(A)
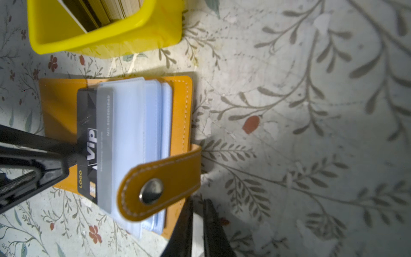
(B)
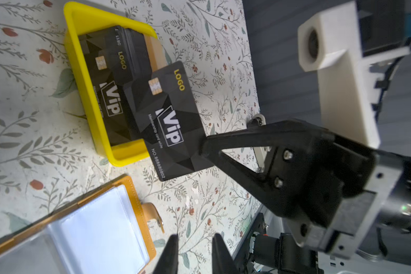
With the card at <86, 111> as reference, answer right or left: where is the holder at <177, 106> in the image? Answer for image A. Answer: Right
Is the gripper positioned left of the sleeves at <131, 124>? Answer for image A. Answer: Nope
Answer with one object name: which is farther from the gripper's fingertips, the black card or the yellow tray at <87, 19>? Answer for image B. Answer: The yellow tray
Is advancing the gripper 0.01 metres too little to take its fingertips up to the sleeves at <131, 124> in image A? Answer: Yep
